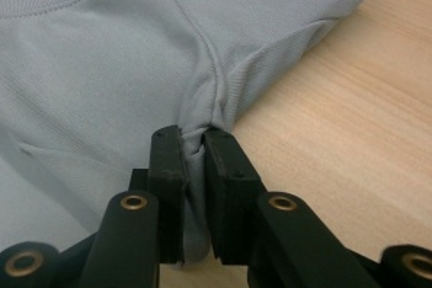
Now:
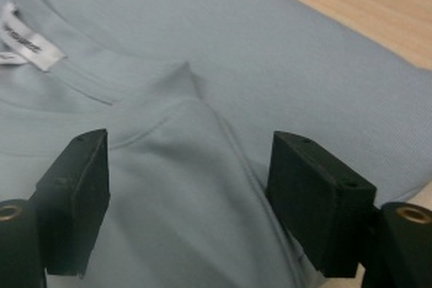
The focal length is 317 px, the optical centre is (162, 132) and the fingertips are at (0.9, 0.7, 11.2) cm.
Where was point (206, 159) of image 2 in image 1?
[145, 4]
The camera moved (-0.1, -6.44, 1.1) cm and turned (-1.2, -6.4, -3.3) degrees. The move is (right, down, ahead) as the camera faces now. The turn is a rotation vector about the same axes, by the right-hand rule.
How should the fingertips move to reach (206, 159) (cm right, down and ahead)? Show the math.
Match in image 1: (145, 4)
Lens distortion: small
Corrected for the turn = (145, 4) rotated by (1.2, 6.4, 3.3) degrees = (188, -4)
Parallax in y = -4 − 159 = -163 px
Pixels from centre = -4 − 132 = -136 px
Depth = (focal length × move down − pixels from centre × move ahead) / parallax = (317 × (-6.44) − (-136) × 1.1) / (-163) = (-2041.48 − (-149.6)) / (-163) = -1891.88 / (-163) = 11.6 cm
Right of the camera = (x − centre x) × depth / focal length = (206 − 162) × 11.6 / 317 = 1.6 cm
Down from the camera = (y − centre y) × depth / focal length = (159 − 132) × 11.6 / 317 = 1.0 cm
Offset = (right, down, depth) − fingertips = (1.6, 1.0, 11.6) − (0.9, 0.7, 11.2) = (0.7, 0.3, 0.4) cm
If I closed now, would that point be between the fingertips? yes
